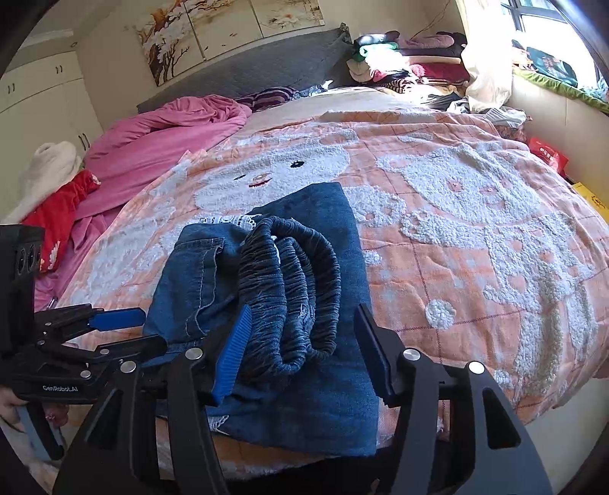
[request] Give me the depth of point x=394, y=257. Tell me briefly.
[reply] Depth: 18.5 cm.
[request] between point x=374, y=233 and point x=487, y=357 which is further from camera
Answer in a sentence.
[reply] The farther one is point x=374, y=233.
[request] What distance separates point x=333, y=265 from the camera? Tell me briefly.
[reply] About 15.3 cm.
